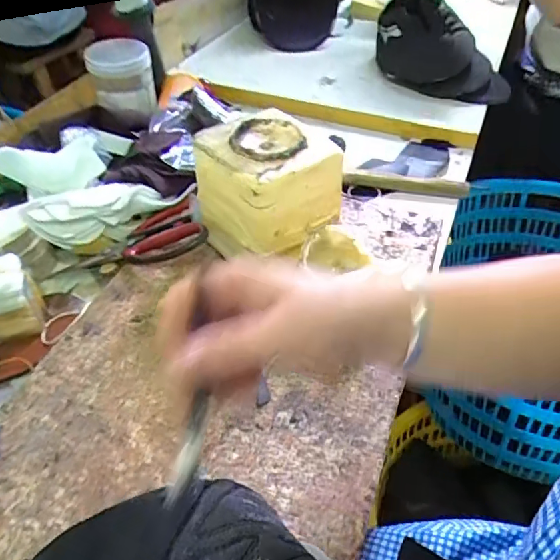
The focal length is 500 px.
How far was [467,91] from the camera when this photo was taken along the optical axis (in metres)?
0.784

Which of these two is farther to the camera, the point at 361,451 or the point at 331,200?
the point at 331,200

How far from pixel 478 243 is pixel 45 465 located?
1.004m

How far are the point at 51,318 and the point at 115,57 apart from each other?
424 millimetres

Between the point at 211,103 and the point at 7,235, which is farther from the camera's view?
the point at 211,103

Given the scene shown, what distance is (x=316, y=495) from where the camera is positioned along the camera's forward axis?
351 millimetres

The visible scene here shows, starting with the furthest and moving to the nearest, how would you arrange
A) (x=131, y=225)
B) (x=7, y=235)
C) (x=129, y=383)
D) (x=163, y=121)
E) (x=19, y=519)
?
(x=163, y=121) > (x=131, y=225) > (x=7, y=235) > (x=129, y=383) > (x=19, y=519)

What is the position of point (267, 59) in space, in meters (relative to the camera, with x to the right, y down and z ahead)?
(-0.023, -0.390, 0.890)

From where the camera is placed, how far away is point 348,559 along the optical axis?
0.322 m

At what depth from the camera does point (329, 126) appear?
29.82 inches

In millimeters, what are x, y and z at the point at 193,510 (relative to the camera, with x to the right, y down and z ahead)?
(-53, 141, 309)

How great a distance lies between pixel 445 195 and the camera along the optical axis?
2.132ft

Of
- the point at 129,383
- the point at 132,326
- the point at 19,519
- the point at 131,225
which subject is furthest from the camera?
the point at 131,225

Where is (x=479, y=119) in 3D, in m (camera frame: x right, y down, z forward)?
(0.321, -0.258, 0.808)

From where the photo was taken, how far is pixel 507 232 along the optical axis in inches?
43.81

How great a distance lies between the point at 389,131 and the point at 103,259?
45.8 cm

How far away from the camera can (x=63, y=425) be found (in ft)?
1.284

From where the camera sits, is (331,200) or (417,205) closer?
(331,200)

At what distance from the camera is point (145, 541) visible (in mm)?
300

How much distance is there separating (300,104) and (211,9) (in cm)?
31.3

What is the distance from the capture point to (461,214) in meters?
1.085

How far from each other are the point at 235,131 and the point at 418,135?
372 millimetres

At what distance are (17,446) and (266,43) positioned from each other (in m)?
0.890
